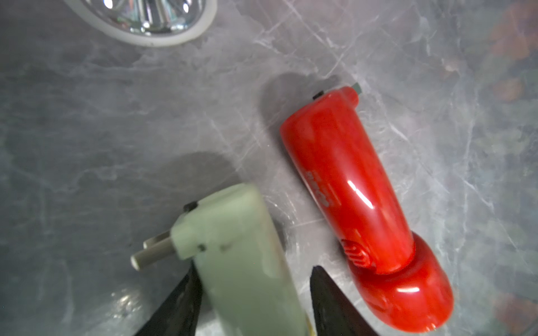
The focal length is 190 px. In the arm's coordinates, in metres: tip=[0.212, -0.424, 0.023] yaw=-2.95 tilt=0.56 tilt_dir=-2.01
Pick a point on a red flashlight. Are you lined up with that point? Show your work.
Red flashlight: at (402, 284)
Spot straight below the gripper: (260, 275)
Offset right in the picture ≈ 0.061 m
Offset up in the picture ≈ -0.001 m
Picture right, in the arm's axes = (cos(yaw), sin(yaw)) = (cos(-2.95), sin(-2.95)) = (-0.982, -0.190)
Picture up, in the arm's axes = (-sin(yaw), cos(yaw)) = (0.190, -0.982)
Move = offset right × picture right + offset up × picture up = 0.061 × (-0.982, -0.190) + (-0.001) × (0.190, -0.982) = (-0.060, -0.011) m
Target = tip + move = (0.212, -0.424) + (-0.060, -0.011) = (0.152, -0.435) m
Distance to move = √((-0.060)² + (-0.011)²) = 0.061 m
Lined up (within 0.02 m)? 0.061 ≥ 0.02, so no
